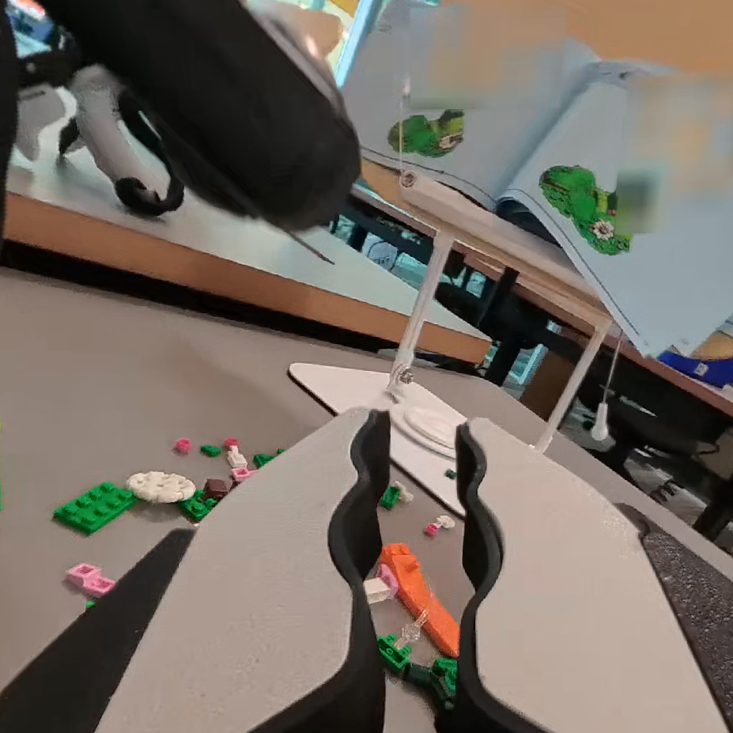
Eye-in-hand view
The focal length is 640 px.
If I'm looking through this camera, how far away is the point at <289, 69>?
a: 2.3 in
b: 4.5 in

b

Find out if the point at <575, 421> is farther than 50 in from the camera
a: No
b: Yes

b

Find the depth of the point at <534, 204>.
a: 15.6 in
b: 8.8 in

a

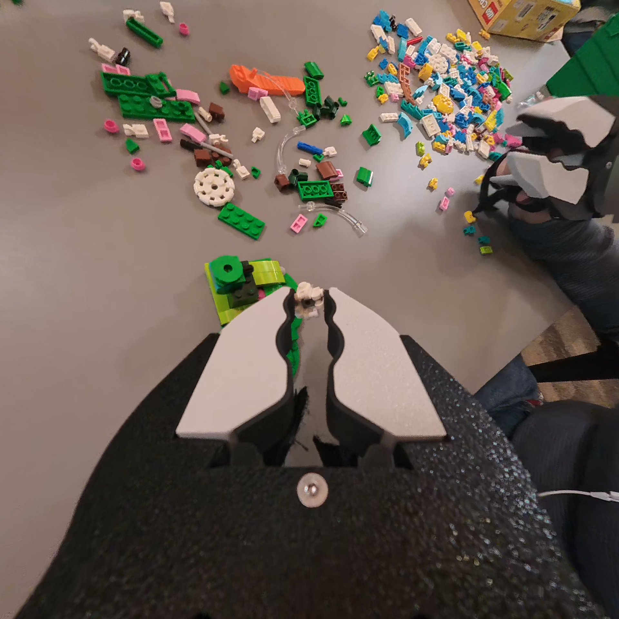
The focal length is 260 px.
If I'm looking through this camera, how far away is the point at <189, 568>?
a: 5.1 in
b: 1.6 in
c: 2.8 in

b

Find out if the low green model at <238, 285> is farther than 8 in from the camera
a: No
b: Yes

a

Find the depth of the point at <549, 252>.
a: 12.7 in
b: 21.4 in

a

